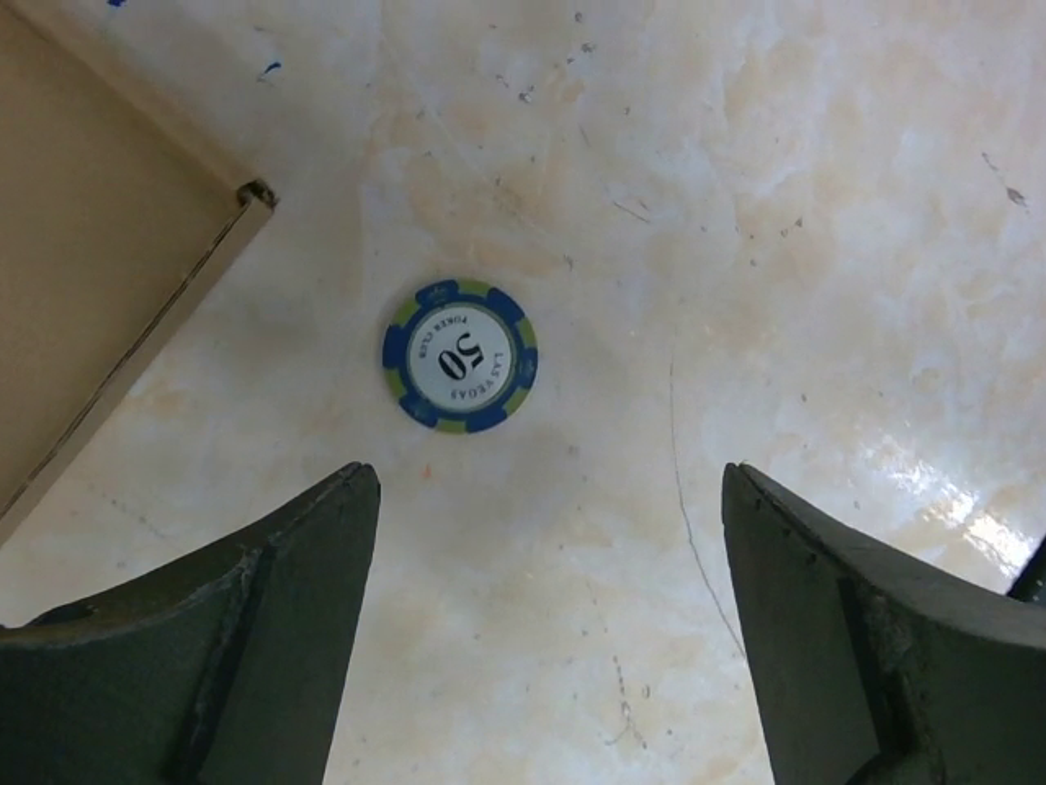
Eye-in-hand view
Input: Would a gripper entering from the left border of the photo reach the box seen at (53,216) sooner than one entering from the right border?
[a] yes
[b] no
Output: [a] yes
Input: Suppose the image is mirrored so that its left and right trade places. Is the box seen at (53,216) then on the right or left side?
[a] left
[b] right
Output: [b] right
